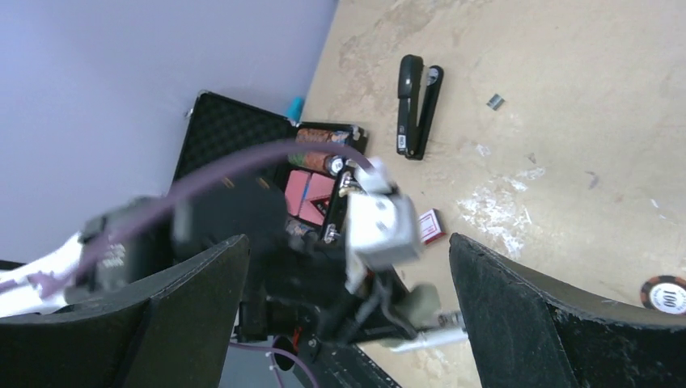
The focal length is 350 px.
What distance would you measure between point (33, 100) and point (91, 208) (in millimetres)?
214

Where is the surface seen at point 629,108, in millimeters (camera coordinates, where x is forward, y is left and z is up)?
(355, -287, 92)

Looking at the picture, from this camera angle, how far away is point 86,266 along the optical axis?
10.00 inches

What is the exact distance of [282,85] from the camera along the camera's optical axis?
85.7cm

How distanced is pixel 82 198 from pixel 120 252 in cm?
57.0

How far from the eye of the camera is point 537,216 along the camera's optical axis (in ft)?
1.314

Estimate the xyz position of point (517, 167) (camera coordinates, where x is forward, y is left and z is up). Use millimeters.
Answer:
(429, -206, 38)

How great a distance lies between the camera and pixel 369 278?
266mm

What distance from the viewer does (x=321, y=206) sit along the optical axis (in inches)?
25.82

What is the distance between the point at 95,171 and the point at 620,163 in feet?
2.757

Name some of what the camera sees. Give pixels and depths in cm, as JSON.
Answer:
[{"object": "staples", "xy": [495, 101], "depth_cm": 46.5}, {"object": "stapler", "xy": [417, 105], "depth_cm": 52.2}]

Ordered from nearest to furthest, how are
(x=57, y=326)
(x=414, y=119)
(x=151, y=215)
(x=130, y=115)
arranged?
(x=57, y=326)
(x=151, y=215)
(x=414, y=119)
(x=130, y=115)

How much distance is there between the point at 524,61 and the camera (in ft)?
1.476

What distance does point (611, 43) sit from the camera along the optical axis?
14.91 inches

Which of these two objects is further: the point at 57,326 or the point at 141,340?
the point at 141,340

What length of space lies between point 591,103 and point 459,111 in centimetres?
16.7

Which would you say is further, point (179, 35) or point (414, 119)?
point (179, 35)

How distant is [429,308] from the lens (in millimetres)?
319
